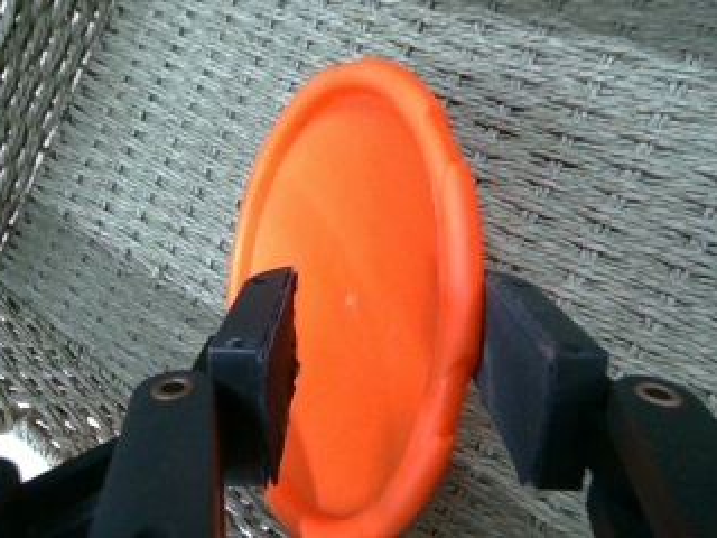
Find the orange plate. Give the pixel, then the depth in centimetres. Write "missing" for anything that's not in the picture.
[366, 279], 16.1 centimeters

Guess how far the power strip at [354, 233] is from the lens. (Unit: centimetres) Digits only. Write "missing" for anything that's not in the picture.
missing

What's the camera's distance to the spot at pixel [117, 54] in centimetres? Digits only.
27.2

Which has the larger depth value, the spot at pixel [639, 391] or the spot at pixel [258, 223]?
spot at pixel [258, 223]

